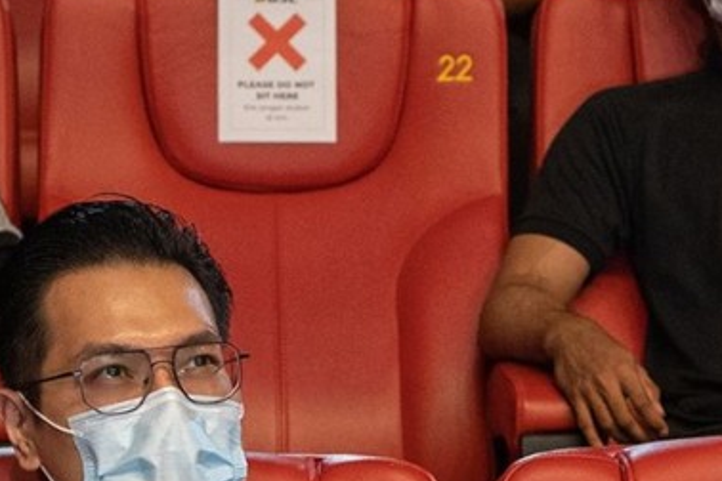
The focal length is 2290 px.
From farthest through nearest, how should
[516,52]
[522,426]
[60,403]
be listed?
1. [516,52]
2. [522,426]
3. [60,403]

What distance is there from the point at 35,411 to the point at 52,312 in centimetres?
7

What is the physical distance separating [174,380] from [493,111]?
37.1 inches

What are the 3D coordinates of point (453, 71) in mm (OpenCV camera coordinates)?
(100, -183, 2479)

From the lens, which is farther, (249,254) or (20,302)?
(249,254)

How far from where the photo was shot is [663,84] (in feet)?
8.20

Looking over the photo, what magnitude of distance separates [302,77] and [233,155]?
112 millimetres

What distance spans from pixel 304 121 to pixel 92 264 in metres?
0.83

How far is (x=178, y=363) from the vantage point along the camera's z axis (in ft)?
5.29

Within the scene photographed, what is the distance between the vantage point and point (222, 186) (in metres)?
2.44

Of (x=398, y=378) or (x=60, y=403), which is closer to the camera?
(x=60, y=403)

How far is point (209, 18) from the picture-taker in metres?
2.46

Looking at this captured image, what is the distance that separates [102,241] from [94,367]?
10 cm

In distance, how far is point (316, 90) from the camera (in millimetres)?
2443

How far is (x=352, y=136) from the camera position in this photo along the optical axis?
8.04ft

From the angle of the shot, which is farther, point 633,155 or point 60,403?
point 633,155

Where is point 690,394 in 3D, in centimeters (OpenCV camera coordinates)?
(33, 15, 230)

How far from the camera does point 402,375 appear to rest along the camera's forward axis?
239 centimetres

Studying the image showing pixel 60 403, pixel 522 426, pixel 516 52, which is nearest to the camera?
pixel 60 403

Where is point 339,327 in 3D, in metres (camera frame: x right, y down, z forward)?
(-0.02, 0.09, 2.40)

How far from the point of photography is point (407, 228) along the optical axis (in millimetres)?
2431

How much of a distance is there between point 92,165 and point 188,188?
0.10 metres

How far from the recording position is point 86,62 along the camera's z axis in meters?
2.44
